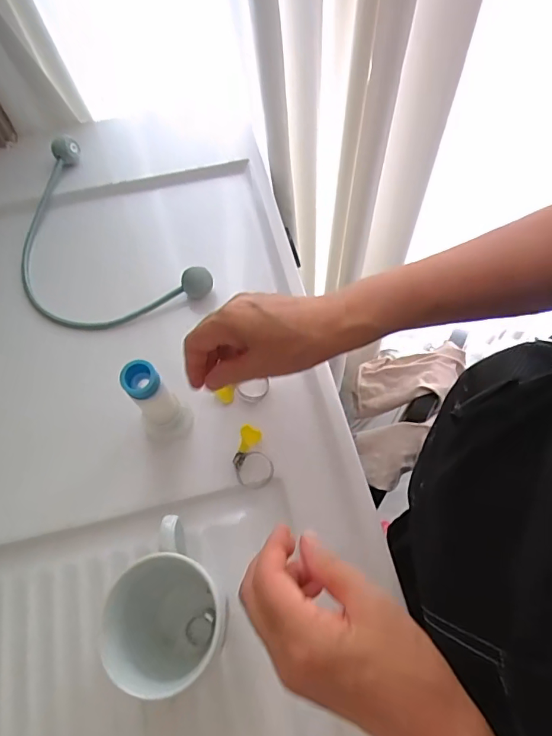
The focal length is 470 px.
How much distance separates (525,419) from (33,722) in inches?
16.41

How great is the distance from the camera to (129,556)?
0.409m

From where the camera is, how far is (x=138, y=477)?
17.27 inches

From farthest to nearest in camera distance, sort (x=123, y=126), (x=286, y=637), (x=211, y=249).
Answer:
(x=211, y=249)
(x=123, y=126)
(x=286, y=637)

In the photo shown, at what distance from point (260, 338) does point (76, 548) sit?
9.96 inches

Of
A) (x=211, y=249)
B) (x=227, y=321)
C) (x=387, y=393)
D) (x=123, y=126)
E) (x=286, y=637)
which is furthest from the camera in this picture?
(x=211, y=249)

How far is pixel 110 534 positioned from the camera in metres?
0.416

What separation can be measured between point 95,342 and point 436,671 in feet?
1.344

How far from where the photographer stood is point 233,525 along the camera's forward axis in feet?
1.362

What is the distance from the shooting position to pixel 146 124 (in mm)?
655

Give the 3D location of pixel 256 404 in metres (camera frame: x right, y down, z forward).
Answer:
(-0.019, 0.036, 0.461)

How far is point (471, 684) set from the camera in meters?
0.253

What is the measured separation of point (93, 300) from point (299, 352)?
0.604 metres

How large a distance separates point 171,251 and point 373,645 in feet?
2.391

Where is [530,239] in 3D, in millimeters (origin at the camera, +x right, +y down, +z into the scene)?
(166, -83, 308)

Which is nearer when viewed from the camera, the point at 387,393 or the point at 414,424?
the point at 414,424

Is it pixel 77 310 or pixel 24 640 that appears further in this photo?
pixel 77 310

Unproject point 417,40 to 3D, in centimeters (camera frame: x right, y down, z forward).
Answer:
(18.1, -41.9, 60.4)

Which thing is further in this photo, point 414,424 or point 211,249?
point 211,249

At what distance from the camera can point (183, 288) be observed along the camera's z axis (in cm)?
50.3

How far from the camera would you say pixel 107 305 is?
850 millimetres

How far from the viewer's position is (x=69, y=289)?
79.6 cm

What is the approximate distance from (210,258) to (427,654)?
74.4 centimetres
